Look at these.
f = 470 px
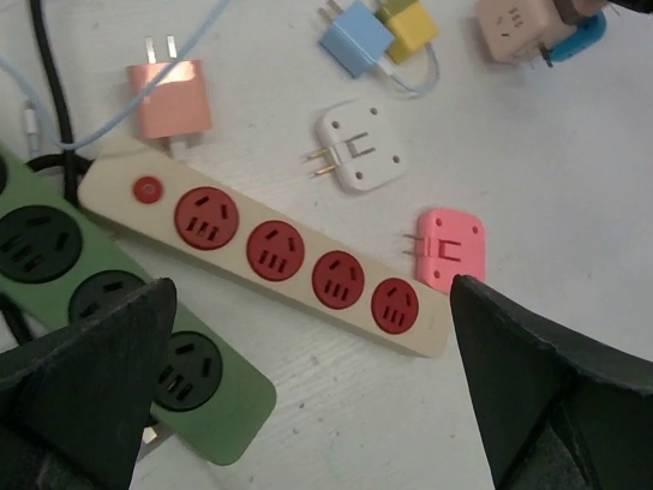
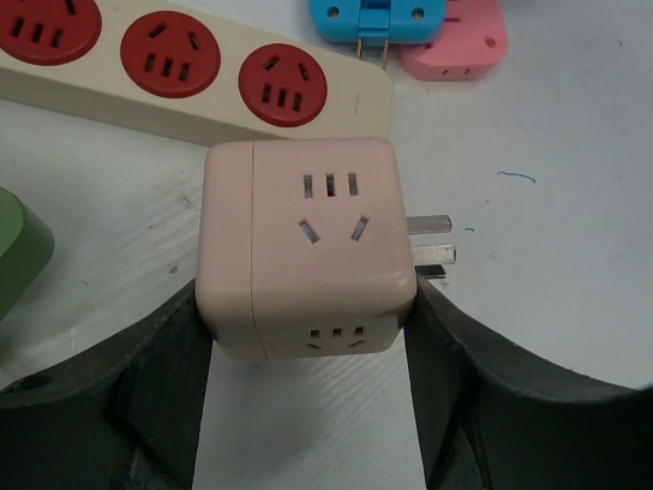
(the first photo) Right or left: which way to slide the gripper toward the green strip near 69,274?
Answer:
Going by the photo, left.
